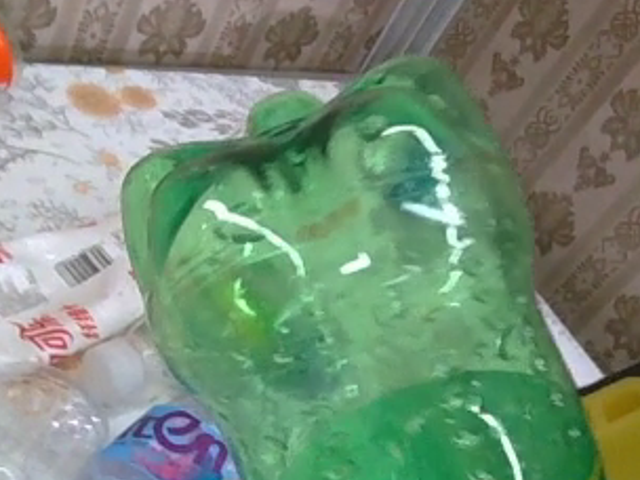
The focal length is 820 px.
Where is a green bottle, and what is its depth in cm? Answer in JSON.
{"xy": [333, 260], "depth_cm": 11.7}
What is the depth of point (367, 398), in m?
0.120
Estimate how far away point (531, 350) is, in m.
0.125
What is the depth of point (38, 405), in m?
0.388
